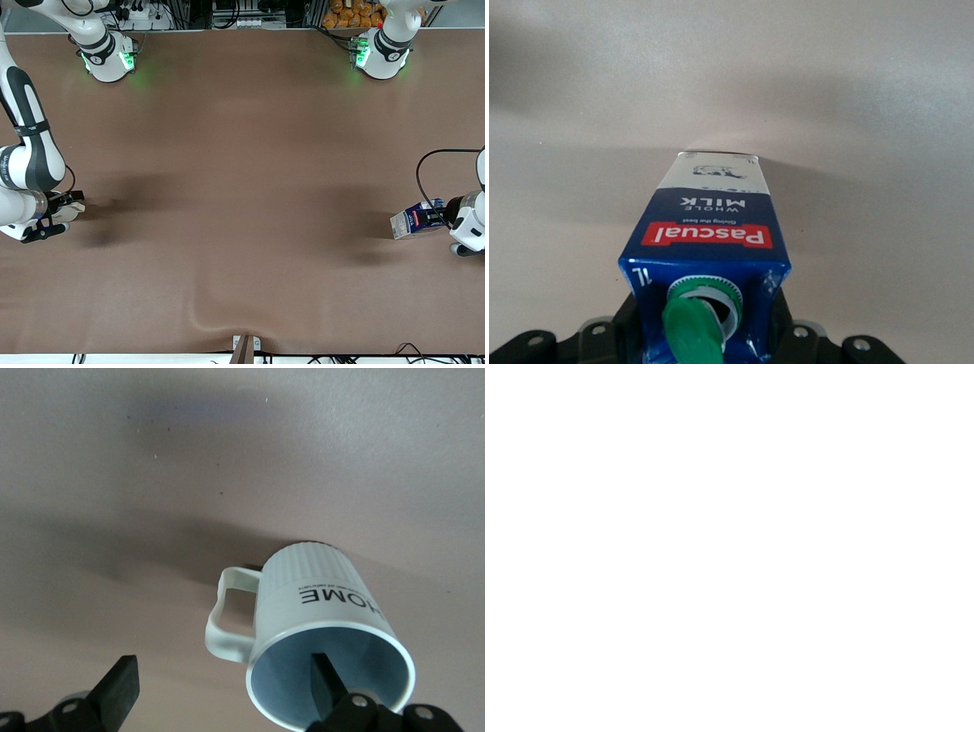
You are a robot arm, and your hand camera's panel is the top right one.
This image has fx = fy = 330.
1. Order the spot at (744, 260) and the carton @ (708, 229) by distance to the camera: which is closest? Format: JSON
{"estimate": "spot at (744, 260)"}
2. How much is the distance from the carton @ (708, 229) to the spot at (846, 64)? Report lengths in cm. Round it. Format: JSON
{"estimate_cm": 21}
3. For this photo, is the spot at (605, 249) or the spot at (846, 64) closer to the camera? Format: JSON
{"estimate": "spot at (846, 64)"}
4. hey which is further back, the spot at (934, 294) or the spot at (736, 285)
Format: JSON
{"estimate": "spot at (934, 294)"}
